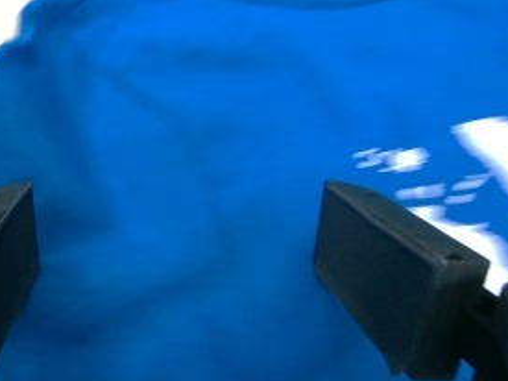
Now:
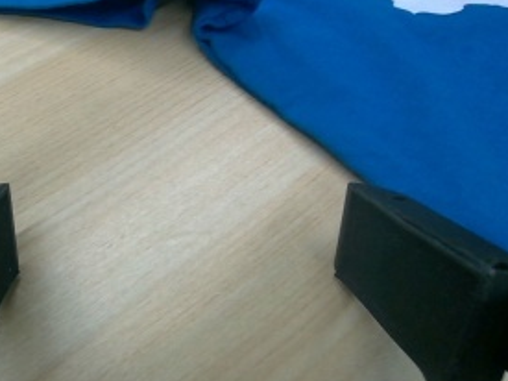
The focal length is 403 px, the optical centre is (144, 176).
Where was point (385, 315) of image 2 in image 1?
on the gripper
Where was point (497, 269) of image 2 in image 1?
on the gripper
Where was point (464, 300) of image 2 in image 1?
on the gripper
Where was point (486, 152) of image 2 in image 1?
out of view
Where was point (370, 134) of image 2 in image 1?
out of view
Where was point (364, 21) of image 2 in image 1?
out of view
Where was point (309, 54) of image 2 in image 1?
out of view
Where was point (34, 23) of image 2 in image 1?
out of view
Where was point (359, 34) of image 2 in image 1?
out of view
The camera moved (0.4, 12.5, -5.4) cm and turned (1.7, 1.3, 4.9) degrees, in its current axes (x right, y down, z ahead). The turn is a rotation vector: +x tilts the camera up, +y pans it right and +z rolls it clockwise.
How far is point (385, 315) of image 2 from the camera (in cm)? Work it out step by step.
Match in image 1: it moves with the camera, so can't triangulate
Estimated depth: about 7.5 cm
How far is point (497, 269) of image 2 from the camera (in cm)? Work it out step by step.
Match in image 1: it moves with the camera, so can't triangulate
Estimated depth: about 5.8 cm
